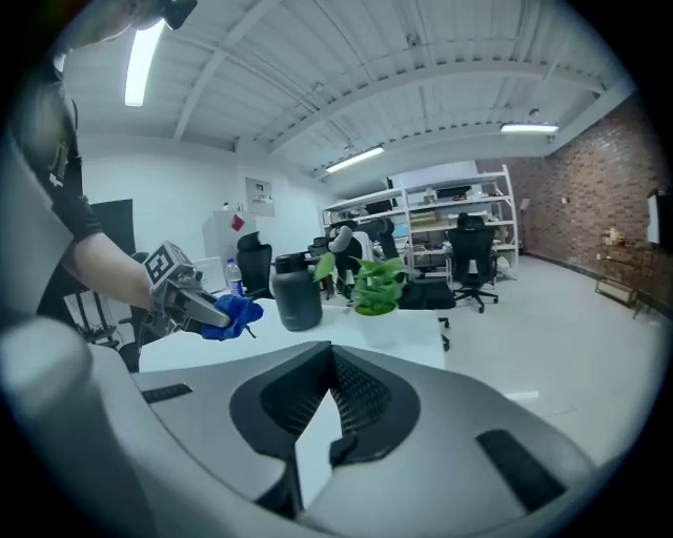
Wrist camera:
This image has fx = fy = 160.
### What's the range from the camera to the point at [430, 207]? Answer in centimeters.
Close to 252.8cm.

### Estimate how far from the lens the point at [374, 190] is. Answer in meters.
The depth is 4.358m.

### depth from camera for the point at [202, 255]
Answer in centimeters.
It's 163.7cm away.

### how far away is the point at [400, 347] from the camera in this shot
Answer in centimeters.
About 30.1cm from the camera.

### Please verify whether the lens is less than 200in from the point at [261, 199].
yes

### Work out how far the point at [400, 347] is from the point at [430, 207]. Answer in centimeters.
It comes to 298.8cm.

